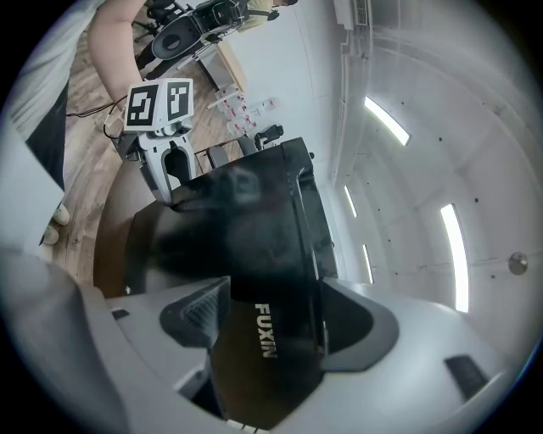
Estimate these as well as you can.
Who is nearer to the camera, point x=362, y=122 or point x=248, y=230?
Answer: point x=248, y=230
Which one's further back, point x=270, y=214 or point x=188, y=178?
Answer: point x=188, y=178
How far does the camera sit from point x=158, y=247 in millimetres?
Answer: 139 millimeters
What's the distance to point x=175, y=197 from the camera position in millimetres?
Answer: 184 millimeters
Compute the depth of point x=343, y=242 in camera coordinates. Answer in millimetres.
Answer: 4688 millimeters
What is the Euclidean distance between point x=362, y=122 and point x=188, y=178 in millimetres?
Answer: 4295 millimeters
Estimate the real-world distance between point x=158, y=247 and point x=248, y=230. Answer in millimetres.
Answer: 141 millimeters
